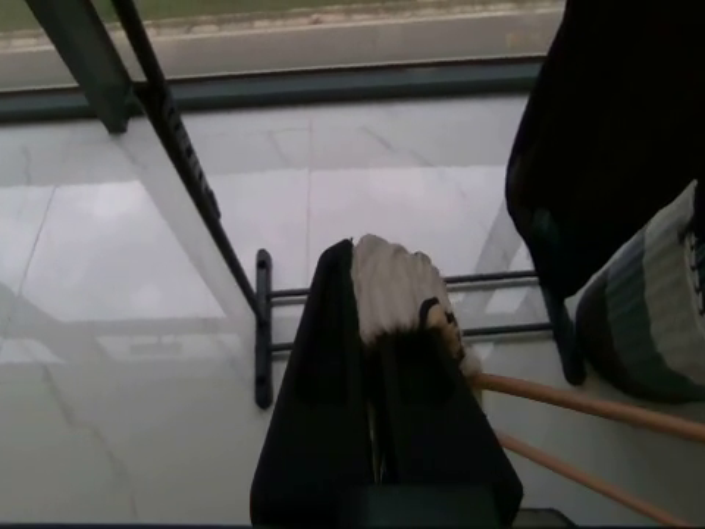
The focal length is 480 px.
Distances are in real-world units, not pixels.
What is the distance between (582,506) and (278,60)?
116.9 cm

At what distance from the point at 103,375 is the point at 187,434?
0.21 meters

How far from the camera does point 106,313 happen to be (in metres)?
0.97

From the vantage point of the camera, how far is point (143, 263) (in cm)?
102.2

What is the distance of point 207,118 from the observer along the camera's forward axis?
120.8cm

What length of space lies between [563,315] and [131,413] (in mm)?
884

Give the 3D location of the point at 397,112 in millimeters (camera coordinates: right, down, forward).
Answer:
(112, -384, 1221)

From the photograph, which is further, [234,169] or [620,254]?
[234,169]

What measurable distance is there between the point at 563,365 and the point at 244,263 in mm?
699

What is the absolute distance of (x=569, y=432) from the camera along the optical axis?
93.8cm

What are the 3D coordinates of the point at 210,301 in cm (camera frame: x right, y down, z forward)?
(-30.2, 8.0, 100.2)

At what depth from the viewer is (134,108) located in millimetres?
1194

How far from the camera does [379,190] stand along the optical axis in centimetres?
114.0

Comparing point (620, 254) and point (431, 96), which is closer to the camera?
point (620, 254)

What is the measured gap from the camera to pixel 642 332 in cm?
79.9

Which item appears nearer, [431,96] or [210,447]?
[210,447]

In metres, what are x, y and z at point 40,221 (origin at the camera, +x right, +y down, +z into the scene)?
(-0.716, -0.100, 1.044)

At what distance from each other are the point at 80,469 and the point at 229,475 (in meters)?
0.28

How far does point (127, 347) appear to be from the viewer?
94.4cm

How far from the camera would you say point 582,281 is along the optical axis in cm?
75.1

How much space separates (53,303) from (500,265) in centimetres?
96.2
